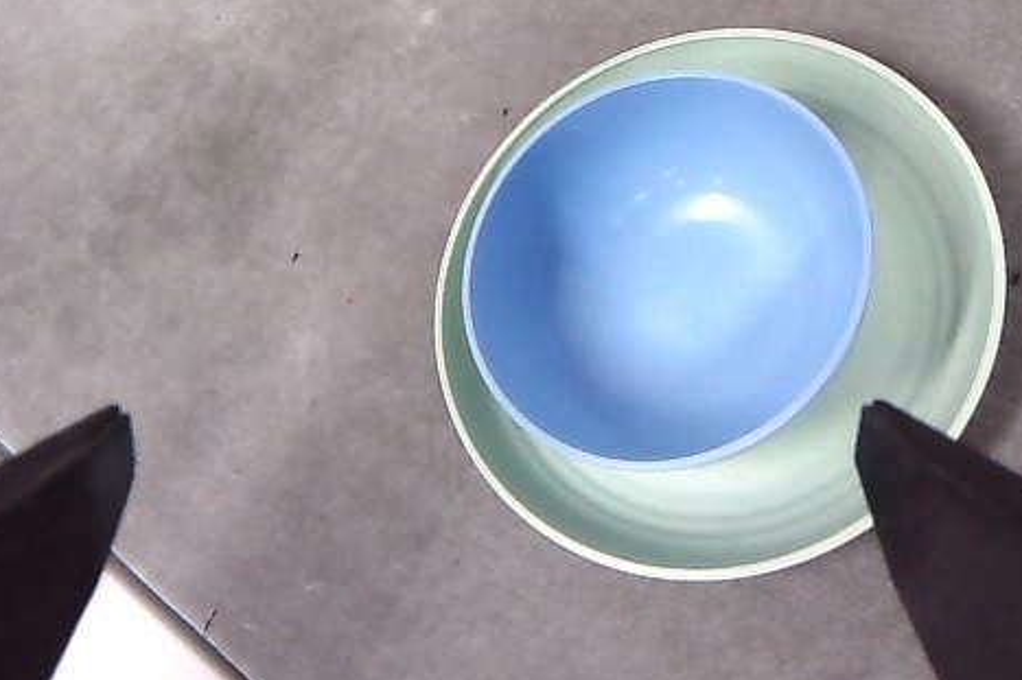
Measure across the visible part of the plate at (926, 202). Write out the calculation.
Actual span ≈ 19.7 cm
Edges: (517, 511), (918, 92)
Span in the image = √((918 − 517)² + (511 − 92)²) = 580 px
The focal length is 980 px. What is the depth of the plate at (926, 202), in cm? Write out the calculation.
Distance from the camera = focal length × actual span ÷ span in the image = 980 × 19.7 ÷ 580 = 33.3 cm
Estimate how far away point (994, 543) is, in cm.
9.3
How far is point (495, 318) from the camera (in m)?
0.352
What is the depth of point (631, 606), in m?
0.332
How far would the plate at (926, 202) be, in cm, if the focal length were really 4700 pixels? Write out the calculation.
Distance from the camera = focal length × actual span ÷ span in the image = 4700 × 19.7 ÷ 580 = 159.6 cm
